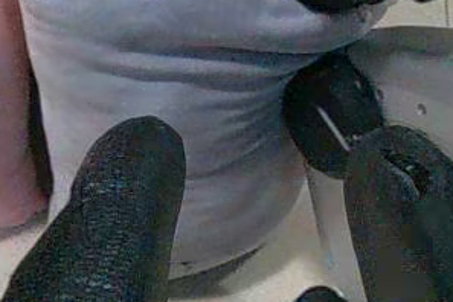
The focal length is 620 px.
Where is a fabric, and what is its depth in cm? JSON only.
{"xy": [156, 9], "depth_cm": 35.6}
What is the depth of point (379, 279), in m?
0.084
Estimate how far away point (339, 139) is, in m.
0.407
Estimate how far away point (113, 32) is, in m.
0.371
